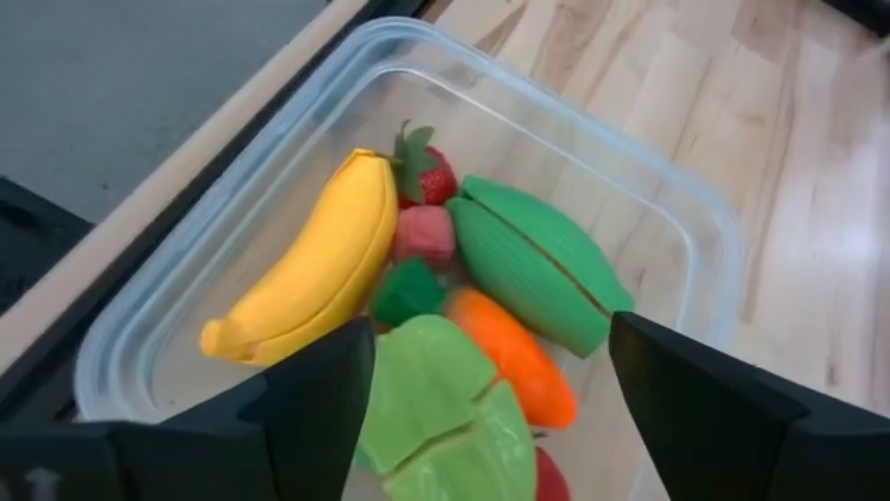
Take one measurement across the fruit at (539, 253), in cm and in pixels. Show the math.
Actual size: about 4.4 cm
Edges: (500, 304), (568, 218)
Apparent size = sqrt((568 - 500)^2 + (304 - 218)^2) = 110 px
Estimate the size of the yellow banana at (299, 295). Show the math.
Actual size: about 8.7 cm
Edges: (244, 361), (394, 184)
Apparent size = sqrt((394 - 244)^2 + (361 - 184)^2) = 232 px
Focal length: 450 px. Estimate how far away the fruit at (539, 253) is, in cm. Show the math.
Distance = focal length * actual size / apparent size = 450 * 4.4 / 110 = 18.0 cm
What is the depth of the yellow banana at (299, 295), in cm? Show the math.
Distance = focal length * actual size / apparent size = 450 * 8.7 / 232 = 16.9 cm
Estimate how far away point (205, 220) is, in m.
0.133
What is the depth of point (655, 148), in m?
0.276
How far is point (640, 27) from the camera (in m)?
0.315
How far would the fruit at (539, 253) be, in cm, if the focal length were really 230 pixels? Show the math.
Distance = focal length * actual size / apparent size = 230 * 4.4 / 110 = 9.2 cm
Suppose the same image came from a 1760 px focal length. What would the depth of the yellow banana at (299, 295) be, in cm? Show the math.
Distance = focal length * actual size / apparent size = 1760 * 8.7 / 232 = 66.0 cm
